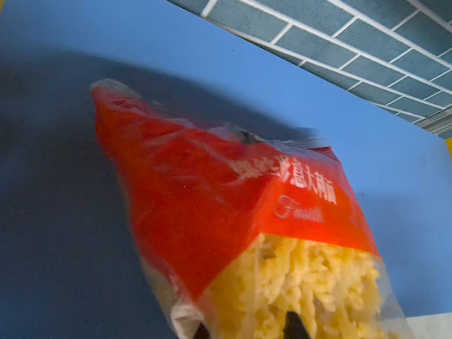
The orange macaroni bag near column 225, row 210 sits 0.03 m from the gripper's fingertips.
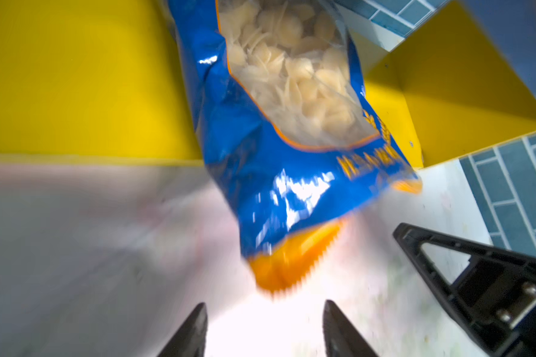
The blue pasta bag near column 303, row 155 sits 0.07 m from the gripper's fingertips.
